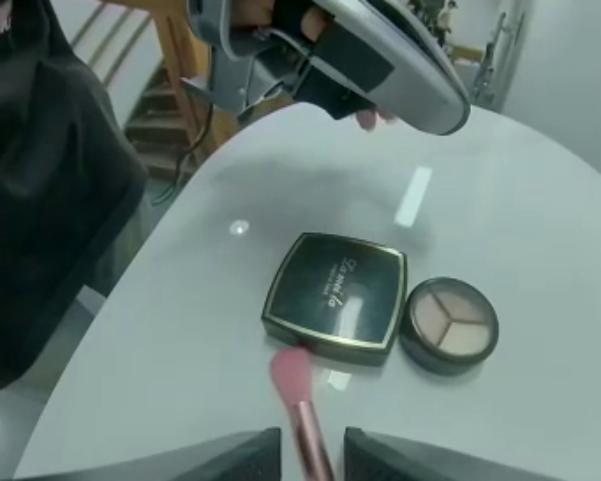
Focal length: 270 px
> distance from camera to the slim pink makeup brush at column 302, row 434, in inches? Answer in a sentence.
Relative to the camera, the slim pink makeup brush at column 302, row 434 sits at a depth of 3.8 in.
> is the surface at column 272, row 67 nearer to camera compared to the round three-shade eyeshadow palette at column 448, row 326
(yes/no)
no
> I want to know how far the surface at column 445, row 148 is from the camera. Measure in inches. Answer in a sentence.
Relative to the camera, the surface at column 445, row 148 sits at a depth of 10.8 in.
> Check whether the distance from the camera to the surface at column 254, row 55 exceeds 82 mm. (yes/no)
yes
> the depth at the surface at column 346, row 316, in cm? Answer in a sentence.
The estimated depth of the surface at column 346, row 316 from the camera is 12.2 cm.
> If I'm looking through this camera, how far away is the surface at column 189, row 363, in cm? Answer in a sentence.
The surface at column 189, row 363 sits 12.6 cm from the camera.
